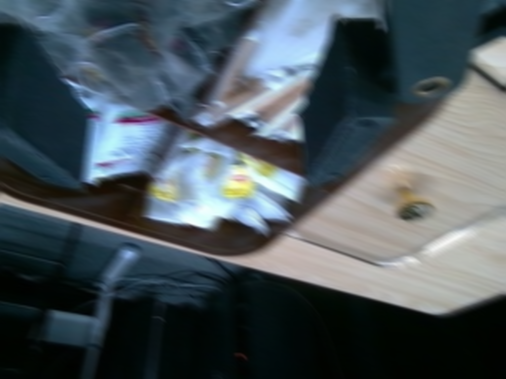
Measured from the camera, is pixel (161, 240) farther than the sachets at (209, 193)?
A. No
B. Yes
B
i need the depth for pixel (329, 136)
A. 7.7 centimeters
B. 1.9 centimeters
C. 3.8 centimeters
A
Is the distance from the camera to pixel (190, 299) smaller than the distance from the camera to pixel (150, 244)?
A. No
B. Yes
A
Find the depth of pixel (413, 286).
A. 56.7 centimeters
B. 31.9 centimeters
A
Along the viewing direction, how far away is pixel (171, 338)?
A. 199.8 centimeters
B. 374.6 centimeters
A
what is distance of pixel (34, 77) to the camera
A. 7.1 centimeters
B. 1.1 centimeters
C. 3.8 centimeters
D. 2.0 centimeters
A
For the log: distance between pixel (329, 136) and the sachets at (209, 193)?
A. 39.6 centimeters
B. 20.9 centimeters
B
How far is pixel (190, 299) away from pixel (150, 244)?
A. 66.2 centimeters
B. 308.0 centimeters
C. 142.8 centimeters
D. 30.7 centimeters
A
